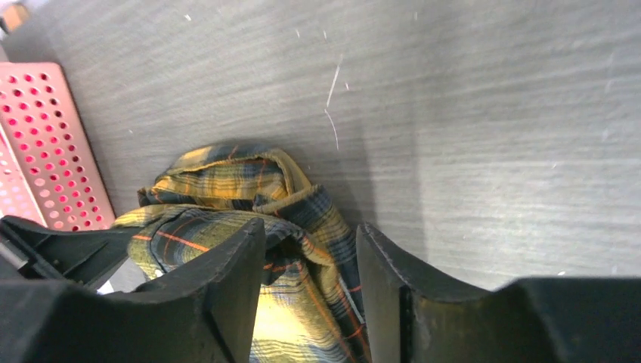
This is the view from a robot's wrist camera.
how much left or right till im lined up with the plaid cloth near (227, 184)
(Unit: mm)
72 millimeters left to line up with the plaid cloth near (227, 184).
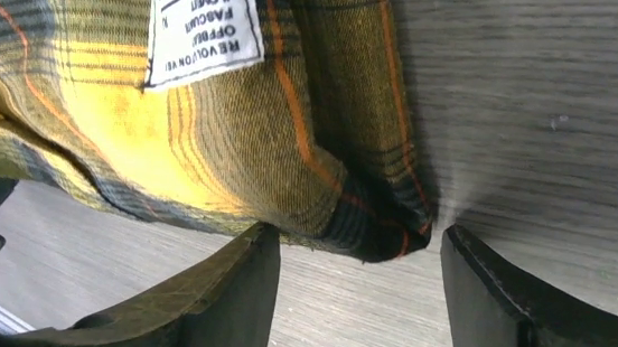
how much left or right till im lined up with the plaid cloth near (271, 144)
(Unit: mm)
20 millimeters left to line up with the plaid cloth near (271, 144).
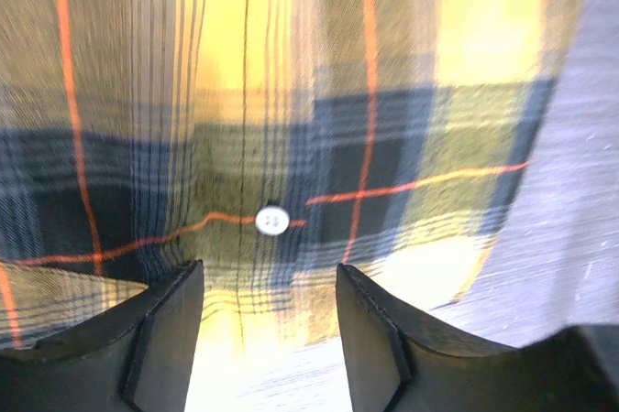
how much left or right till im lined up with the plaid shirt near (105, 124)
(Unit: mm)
61 millimeters left to line up with the plaid shirt near (105, 124).
